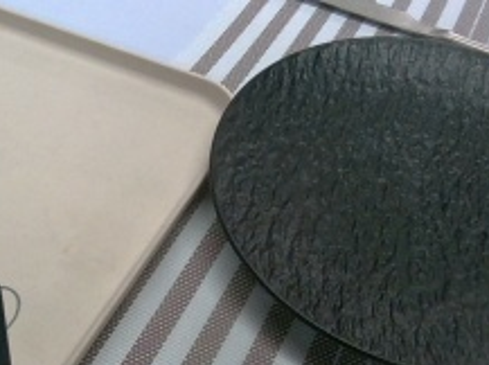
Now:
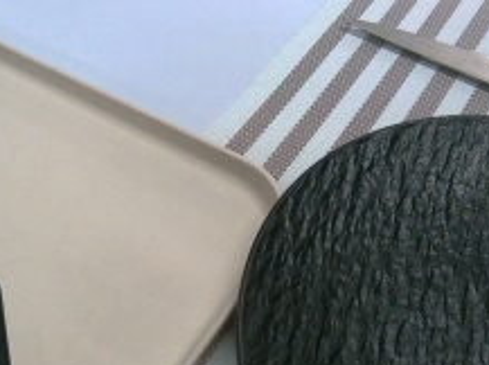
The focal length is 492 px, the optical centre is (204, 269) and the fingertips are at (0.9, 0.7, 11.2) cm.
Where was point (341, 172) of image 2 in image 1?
[279, 79]
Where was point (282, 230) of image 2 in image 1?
[238, 119]
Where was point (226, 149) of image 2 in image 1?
[189, 72]
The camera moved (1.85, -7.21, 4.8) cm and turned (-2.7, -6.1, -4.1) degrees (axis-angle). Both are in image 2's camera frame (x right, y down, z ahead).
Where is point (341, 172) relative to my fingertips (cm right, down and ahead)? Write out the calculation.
Match in image 1: (279, 79)
Lens distortion: small
Without the rotation = (279, 79) rotated by (2.7, 6.1, 4.1) degrees = (351, 55)
Shift in y = 55 - 172 = -117 px
Pixels from centre = 55 - 269 = -214 px
Depth = (focal length * move down - pixels from centre * move ahead) / shift = (492 * (-7.21) - (-214) * 4.8) / (-117) = (-3547.32 - (-1027.2)) / (-117) = -2520.12 / (-117) = 21.5 cm
Right of the camera = (x - centre x) * depth / focal length = (341 - 204) * 21.5 / 492 = 6.0 cm
Down from the camera = (y - centre y) * depth / focal length = (172 - 269) * 21.5 / 492 = -4.2 cm
Offset = (right, down, depth) - fingertips = (6.0, -4.2, 21.5) - (0.9, 0.7, 11.2) = (5.1, -4.9, 10.3) cm
Between the fingers? no
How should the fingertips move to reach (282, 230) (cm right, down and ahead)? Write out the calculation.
Match in image 1: (238, 119)
Lens distortion: small
Without the rotation = (238, 119) rotated by (2.7, 6.1, 4.1) degrees = (304, 96)
Shift in y = 96 - 230 = -134 px
Pixels from centre = 96 - 269 = -173 px
Depth = (focal length * move down - pixels from centre * move ahead) / shift = (492 * (-7.21) - (-173) * 4.8) / (-134) = (-3547.32 - (-830.4)) / (-134) = -2716.92 / (-134) = 20.3 cm
Right of the camera = (x - centre x) * depth / focal length = (282 - 204) * 20.3 / 492 = 3.2 cm
Down from the camera = (y - centre y) * depth / focal length = (230 - 269) * 20.3 / 492 = -1.6 cm
Offset = (right, down, depth) - fingertips = (3.2, -1.6, 20.3) - (0.9, 0.7, 11.2) = (2.3, -2.3, 9.1) cm
Between the fingers? no
